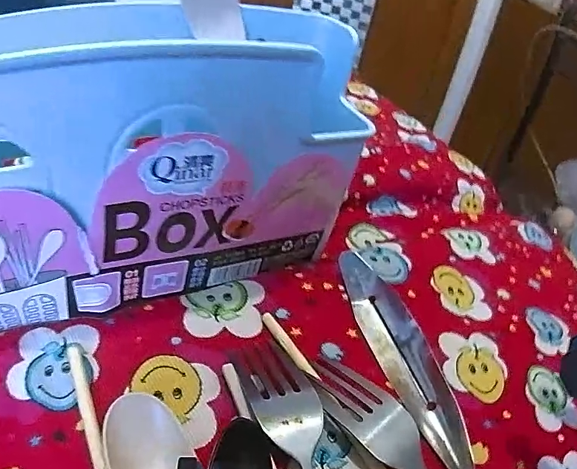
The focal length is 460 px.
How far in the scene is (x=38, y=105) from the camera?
11.1cm

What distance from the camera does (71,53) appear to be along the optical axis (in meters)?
0.107

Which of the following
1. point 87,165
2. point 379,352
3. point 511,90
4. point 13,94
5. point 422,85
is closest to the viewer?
point 13,94

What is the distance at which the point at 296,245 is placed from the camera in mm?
216

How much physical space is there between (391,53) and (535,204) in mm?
1034

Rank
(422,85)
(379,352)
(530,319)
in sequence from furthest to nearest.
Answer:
(422,85) → (530,319) → (379,352)

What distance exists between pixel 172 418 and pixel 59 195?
0.260 feet

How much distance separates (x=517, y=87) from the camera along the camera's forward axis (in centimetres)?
119.8

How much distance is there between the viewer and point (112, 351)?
0.157 metres

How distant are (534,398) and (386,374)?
8.0 cm

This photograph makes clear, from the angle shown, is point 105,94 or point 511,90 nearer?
point 105,94

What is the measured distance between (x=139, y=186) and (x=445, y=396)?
0.450ft

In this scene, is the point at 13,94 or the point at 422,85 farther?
the point at 422,85

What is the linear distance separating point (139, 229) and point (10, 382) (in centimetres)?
7.3

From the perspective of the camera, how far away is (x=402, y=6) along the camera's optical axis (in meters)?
1.353

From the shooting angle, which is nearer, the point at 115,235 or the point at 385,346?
the point at 115,235

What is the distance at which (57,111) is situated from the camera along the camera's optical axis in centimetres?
11.5

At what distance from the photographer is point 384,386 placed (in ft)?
0.565

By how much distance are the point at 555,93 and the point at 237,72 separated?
39.41 inches

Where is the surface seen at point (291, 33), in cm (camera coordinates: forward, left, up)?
(20.5, -0.5, 9.7)

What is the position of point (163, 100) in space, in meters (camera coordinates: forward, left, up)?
(0.131, 0.035, 0.041)

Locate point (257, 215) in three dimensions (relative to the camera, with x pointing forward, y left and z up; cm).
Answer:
(18.5, 1.2, 0.8)

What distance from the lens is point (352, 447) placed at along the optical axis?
148 millimetres
